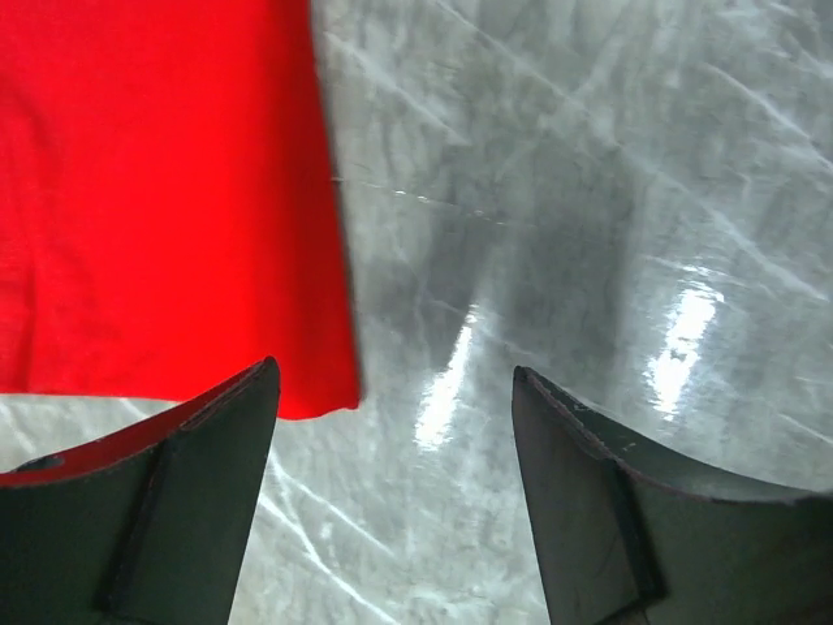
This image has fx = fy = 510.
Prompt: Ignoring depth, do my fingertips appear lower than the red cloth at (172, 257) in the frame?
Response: yep

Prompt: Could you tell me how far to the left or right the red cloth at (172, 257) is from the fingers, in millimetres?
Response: 93 millimetres left

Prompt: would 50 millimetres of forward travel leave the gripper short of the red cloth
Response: yep

